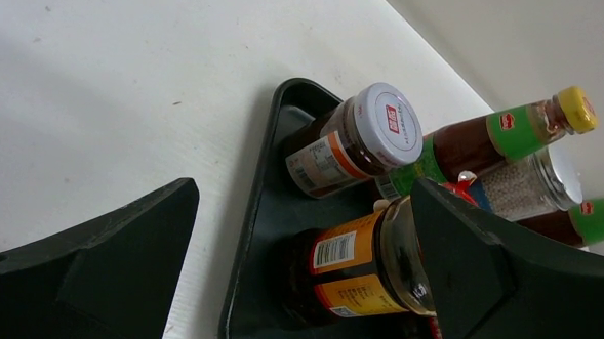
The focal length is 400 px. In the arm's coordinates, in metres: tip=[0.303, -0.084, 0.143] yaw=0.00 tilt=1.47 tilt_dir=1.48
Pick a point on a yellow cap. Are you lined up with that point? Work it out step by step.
Yellow cap: at (576, 107)
Where the gripper would land if lowered straight down: (156, 259)
Gap right in the image ≈ 0.187 m
Gap up in the image ≈ 0.096 m
Image right, in the arm's axes = (cos(yaw), sin(yaw)) = (cos(0.00), sin(0.00)) = (1.000, 0.000)
Image up, in the arm's axes = (-sin(yaw), cos(yaw)) = (0.000, 1.000)
Move = gap right × image right + gap up × image up = 0.187 × (1.000, 0.000) + 0.096 × (0.000, 1.000) = (0.187, 0.096) m
Target = tip + move = (0.303, -0.084) + (0.187, 0.096) = (0.490, 0.012) m
Distance to move = √(0.187² + 0.096²) = 0.210 m
Lined up (within 0.02 m)? 0.210 ≥ 0.02, so no
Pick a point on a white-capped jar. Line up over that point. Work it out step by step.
White-capped jar: at (369, 136)
Where the gripper would land if lowered straight down: (156, 259)
Gap right in the image ≈ 0.086 m
Gap up in the image ≈ 0.076 m
Image right, in the arm's axes = (cos(yaw), sin(yaw)) = (cos(0.00), sin(0.00)) = (1.000, 0.000)
Image up, in the arm's axes = (-sin(yaw), cos(yaw)) = (0.000, 1.000)
Move = gap right × image right + gap up × image up = 0.086 × (1.000, 0.000) + 0.076 × (0.000, 1.000) = (0.086, 0.076) m
Target = tip + move = (0.303, -0.084) + (0.086, 0.076) = (0.389, -0.008) m
Distance to move = √(0.086² + 0.076²) = 0.115 m
Lined up before the move (within 0.02 m)? 0.115 ≥ 0.02, so no
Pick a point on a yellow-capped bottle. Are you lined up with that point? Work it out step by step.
Yellow-capped bottle: at (481, 144)
Where the gripper would land if lowered straight down: (156, 259)
Gap right in the image ≈ 0.181 m
Gap up in the image ≈ 0.094 m
Image right, in the arm's axes = (cos(yaw), sin(yaw)) = (cos(0.00), sin(0.00)) = (1.000, 0.000)
Image up, in the arm's axes = (-sin(yaw), cos(yaw)) = (0.000, 1.000)
Move = gap right × image right + gap up × image up = 0.181 × (1.000, 0.000) + 0.094 × (0.000, 1.000) = (0.181, 0.094) m
Target = tip + move = (0.303, -0.084) + (0.181, 0.094) = (0.484, 0.010) m
Distance to move = √(0.181² + 0.094²) = 0.204 m
Lined up (within 0.02 m)? 0.204 ≥ 0.02, so no
